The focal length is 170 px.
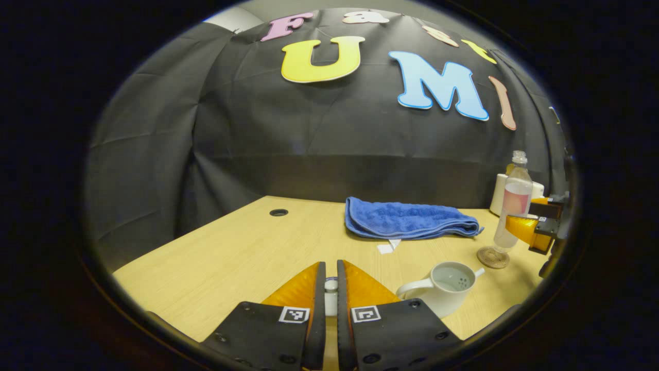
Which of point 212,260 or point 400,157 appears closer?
point 212,260

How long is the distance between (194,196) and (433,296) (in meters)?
0.880

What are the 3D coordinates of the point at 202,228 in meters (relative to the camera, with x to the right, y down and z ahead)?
(-0.338, 0.116, 0.330)

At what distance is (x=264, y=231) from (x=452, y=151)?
0.643m

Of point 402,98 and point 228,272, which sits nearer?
point 228,272

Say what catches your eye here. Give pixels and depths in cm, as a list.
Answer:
- teapot lid [331, 285]: 9.5 cm

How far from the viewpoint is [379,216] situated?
1.334ft

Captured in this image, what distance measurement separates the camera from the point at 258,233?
353 millimetres

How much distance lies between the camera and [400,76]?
1.382ft

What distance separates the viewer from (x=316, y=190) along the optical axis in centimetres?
60.7

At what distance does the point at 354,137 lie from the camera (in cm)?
51.5

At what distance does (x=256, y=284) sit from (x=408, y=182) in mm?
533

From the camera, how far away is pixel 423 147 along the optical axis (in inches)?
18.50

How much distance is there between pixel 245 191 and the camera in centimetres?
66.2

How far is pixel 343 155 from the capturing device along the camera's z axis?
53.7 cm

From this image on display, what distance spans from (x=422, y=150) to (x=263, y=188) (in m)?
0.624

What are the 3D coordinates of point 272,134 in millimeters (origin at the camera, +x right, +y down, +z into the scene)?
(-213, -230, 556)

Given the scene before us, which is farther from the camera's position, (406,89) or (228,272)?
(406,89)
